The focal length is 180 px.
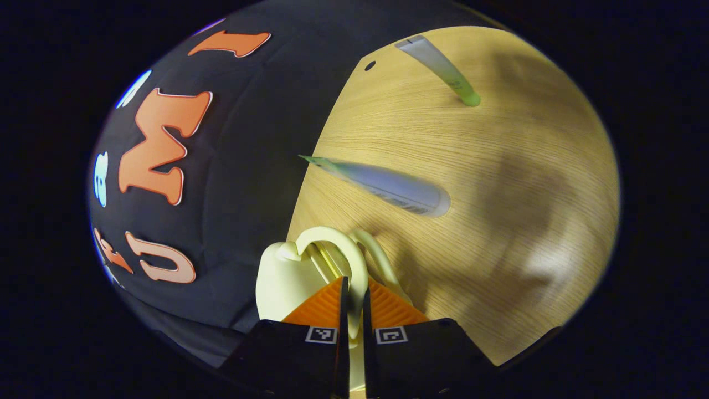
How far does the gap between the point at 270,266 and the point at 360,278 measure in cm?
13.3

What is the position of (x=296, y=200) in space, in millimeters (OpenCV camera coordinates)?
(-203, -9, 605)

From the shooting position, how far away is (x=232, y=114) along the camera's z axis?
1.163 feet

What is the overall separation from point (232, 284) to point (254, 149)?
610 millimetres

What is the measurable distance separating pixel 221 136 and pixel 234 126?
0.051 metres

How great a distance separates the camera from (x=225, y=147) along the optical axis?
0.387 metres

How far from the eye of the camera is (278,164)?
0.514 metres

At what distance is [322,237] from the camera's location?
0.187 metres

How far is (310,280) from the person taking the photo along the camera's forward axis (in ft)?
0.592

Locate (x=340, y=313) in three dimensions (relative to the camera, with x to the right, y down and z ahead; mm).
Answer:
(-8, 77, 89)

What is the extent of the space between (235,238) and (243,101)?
50.6 centimetres

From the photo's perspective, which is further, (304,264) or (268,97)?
(268,97)

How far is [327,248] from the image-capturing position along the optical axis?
0.216 m

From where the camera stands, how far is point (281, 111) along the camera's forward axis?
44.1cm

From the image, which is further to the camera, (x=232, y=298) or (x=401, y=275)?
(x=232, y=298)

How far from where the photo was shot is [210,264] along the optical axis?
465 mm

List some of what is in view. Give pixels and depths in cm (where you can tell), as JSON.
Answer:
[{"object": "tube", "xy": [396, 188]}, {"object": "suitcase", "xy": [288, 277], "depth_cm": 17.8}]

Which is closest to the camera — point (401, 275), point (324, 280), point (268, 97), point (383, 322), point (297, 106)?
point (383, 322)
